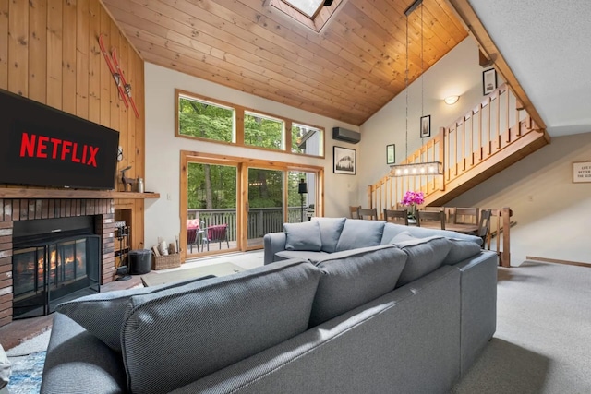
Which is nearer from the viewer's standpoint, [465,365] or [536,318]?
[465,365]

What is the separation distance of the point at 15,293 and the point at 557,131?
7.20 metres

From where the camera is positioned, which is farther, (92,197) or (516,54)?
(92,197)

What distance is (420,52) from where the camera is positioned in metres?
5.79

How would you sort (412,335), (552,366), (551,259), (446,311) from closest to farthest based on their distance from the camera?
(412,335)
(446,311)
(552,366)
(551,259)

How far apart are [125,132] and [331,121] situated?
4.52 meters

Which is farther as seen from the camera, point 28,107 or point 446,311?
point 28,107

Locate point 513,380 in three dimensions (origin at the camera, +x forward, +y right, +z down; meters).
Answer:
(1.68, 1.33, 1.12)

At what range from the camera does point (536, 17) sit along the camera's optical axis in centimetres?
165

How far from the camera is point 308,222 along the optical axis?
368 cm

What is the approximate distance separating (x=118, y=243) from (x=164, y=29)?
293cm

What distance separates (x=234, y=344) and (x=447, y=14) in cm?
654

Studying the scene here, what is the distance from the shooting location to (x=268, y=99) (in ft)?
18.1

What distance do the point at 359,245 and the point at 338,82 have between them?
3865 mm

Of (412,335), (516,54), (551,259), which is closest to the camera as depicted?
(412,335)

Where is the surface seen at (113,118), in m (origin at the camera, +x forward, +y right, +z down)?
(3.44, -2.26, -0.97)

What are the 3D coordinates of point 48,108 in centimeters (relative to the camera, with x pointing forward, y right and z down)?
(233, -208, -74)

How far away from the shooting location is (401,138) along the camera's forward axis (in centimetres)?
676

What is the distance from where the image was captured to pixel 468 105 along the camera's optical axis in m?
5.87

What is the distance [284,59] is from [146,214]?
3.39 meters

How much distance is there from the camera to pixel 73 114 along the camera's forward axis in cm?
274

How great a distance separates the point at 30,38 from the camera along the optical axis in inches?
95.0

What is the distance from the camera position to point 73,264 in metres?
2.90
